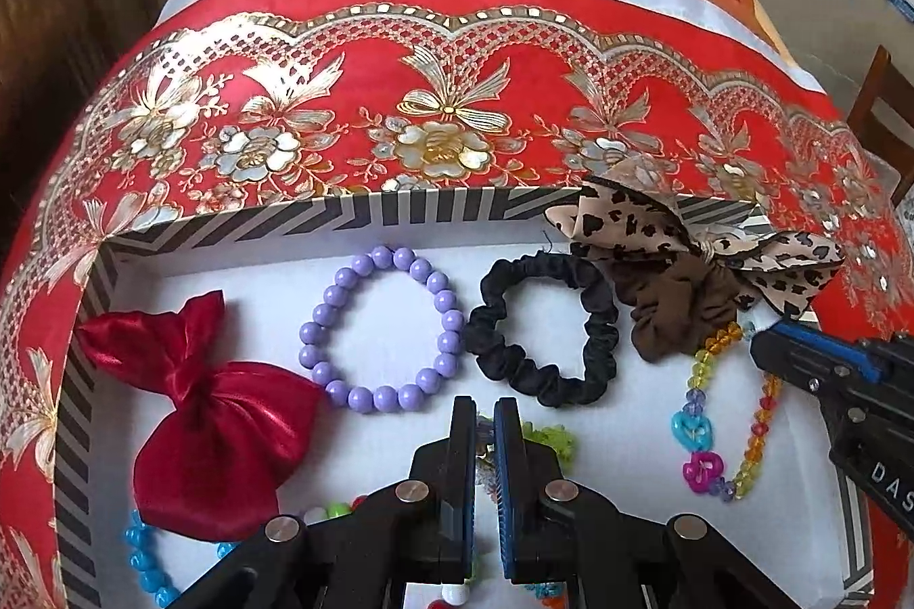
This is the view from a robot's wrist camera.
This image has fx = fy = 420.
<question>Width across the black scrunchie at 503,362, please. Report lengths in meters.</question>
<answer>About 0.056 meters.</answer>
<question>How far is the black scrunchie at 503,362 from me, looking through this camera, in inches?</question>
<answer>About 6.1 inches.</answer>
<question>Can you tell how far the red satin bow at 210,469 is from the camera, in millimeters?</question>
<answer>About 102 millimeters.</answer>
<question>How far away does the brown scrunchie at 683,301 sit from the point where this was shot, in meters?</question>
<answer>About 0.157 meters.</answer>
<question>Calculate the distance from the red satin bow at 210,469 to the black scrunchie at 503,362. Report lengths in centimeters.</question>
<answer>About 11.0 centimeters.</answer>
